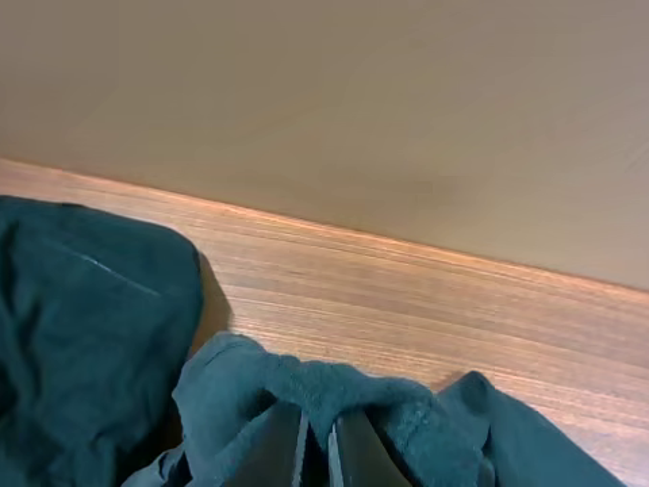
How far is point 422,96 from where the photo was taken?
36.2 cm

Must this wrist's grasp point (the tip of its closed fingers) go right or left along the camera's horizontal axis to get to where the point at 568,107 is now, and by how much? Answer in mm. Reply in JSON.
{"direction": "right", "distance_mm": 194}

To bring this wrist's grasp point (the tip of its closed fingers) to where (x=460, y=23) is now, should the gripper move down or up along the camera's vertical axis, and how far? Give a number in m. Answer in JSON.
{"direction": "up", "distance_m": 0.188}

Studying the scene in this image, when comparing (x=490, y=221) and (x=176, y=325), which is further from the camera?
(x=490, y=221)

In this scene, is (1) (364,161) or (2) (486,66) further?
(1) (364,161)

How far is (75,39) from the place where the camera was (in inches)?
14.91

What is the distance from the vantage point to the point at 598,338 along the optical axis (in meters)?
0.49

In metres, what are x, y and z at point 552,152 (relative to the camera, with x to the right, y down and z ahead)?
(0.200, -0.080, 0.383)

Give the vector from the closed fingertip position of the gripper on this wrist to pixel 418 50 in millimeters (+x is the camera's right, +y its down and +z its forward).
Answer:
(72, -179, 233)

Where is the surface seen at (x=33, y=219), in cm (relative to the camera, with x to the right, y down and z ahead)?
(-27.2, -2.2, 40.5)

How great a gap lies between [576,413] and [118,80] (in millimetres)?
553

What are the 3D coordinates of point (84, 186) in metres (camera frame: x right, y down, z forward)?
(-0.295, -0.071, 0.535)

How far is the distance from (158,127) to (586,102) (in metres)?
0.39

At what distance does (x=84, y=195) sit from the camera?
1.729 feet

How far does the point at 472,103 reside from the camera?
35.8cm

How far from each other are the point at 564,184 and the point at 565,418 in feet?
0.76

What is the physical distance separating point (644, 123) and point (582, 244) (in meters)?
0.17

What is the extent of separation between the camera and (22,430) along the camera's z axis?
0.996 feet

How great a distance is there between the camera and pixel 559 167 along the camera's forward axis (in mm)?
397

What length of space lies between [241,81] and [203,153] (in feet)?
0.38

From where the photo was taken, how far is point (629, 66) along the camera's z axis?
30.9cm

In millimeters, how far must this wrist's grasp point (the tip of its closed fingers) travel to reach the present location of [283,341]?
362

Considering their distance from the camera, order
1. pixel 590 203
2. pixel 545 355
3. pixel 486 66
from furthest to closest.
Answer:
1. pixel 545 355
2. pixel 590 203
3. pixel 486 66

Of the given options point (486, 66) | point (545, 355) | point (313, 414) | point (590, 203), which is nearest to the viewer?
point (313, 414)

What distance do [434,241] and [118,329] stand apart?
35.4 cm

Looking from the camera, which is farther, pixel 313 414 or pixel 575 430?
pixel 575 430

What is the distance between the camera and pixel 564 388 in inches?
17.76
